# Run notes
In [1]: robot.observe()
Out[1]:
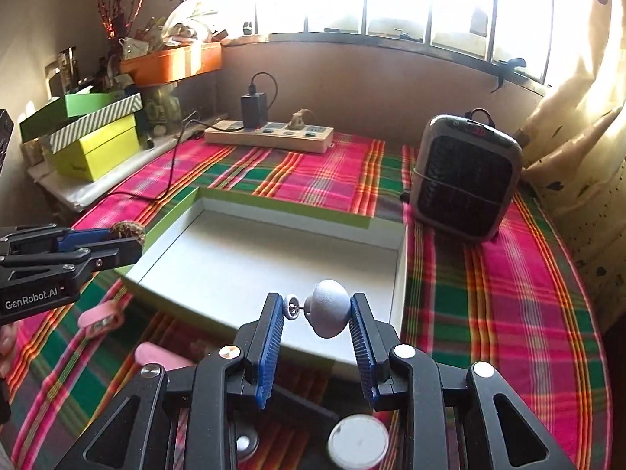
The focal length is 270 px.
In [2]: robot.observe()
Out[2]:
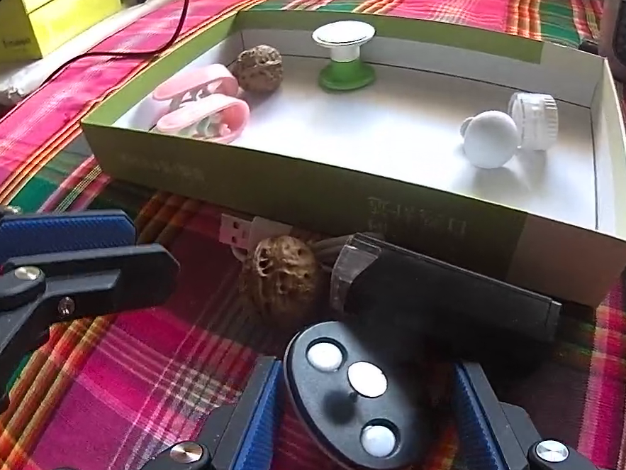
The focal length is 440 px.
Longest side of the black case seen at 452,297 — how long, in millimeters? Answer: 65 mm.
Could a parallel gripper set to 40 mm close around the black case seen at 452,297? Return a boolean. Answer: True
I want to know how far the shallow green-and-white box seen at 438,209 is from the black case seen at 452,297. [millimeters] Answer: 31 mm.
